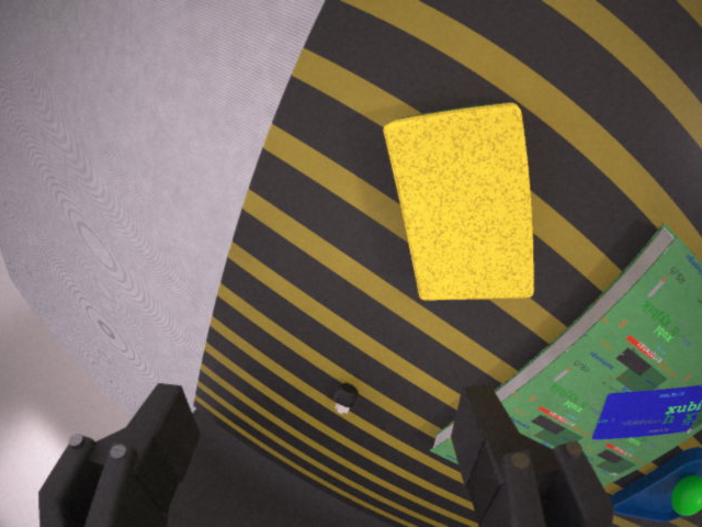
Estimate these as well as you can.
nearer the camera? the plug at pixel 346,396 or the book at pixel 636,351
Answer:
The book
Distance of the card at pixel 650,412 from the lens, in inches?
Answer:
~6.6 inches
Identify whichever of the ball at pixel 684,491 and the sponge at pixel 465,201 lies farther from the camera.
Answer:
The ball
Which is closest to the camera between pixel 275,254 and pixel 406,422?
Answer:
Pixel 275,254
How distant is the plug at pixel 346,396 from the card at pixel 650,412, in inches?
Answer:
~9.2 inches
Compute the depth of pixel 378,296 in camera coordinates. Measure in inches.
Answer:
~8.9 inches
Is pixel 669,379 less than 5 inches from the camera? True or false?
Answer:
False
Measure how far the book at pixel 636,351 and the ball at pixel 684,491 are from each other. Measure in inches.
Answer:
~8.9 inches
